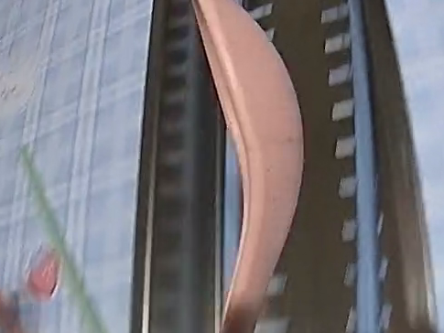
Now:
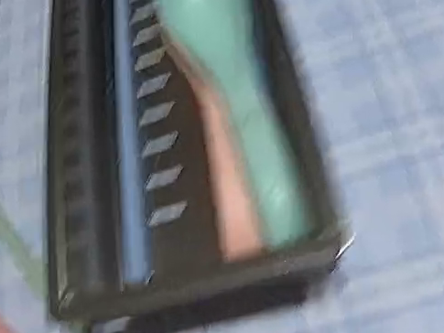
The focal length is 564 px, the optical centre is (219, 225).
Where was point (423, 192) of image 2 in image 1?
out of view
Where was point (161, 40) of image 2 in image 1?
hidden
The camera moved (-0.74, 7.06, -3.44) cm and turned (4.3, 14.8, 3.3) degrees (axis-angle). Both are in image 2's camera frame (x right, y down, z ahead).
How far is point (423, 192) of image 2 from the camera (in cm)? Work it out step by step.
Match in image 1: out of view, so can't triangulate
Estimated depth ≈ 18.6 cm
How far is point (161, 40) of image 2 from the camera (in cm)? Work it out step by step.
Match in image 1: hidden, so can't triangulate
Estimated depth ≈ 25.3 cm
